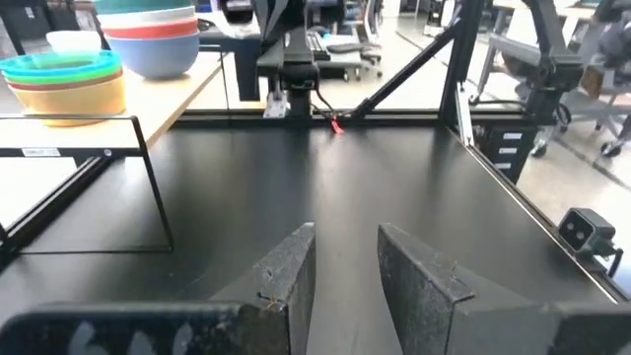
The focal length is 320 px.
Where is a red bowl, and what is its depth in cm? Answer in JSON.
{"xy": [180, 29], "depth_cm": 50.5}
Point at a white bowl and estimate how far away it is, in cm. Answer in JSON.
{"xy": [143, 19], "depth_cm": 47.2}
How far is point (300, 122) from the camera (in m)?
0.761
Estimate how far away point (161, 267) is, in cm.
38.6
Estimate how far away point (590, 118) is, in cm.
256.6
